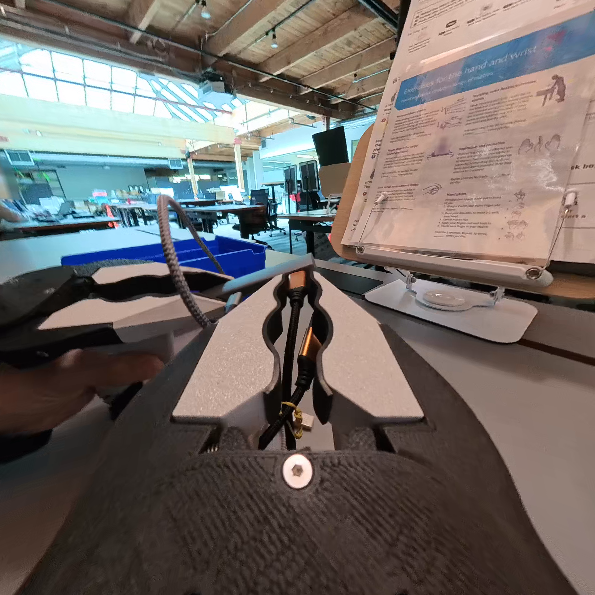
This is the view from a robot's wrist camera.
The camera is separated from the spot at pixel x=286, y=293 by 12.9 cm.
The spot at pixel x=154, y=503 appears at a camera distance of 4.5 cm.
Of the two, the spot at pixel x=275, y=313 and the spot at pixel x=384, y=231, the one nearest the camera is the spot at pixel x=275, y=313.
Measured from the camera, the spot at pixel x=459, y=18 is 35.9 cm away.
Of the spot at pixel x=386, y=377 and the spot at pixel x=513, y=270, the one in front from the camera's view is the spot at pixel x=386, y=377.
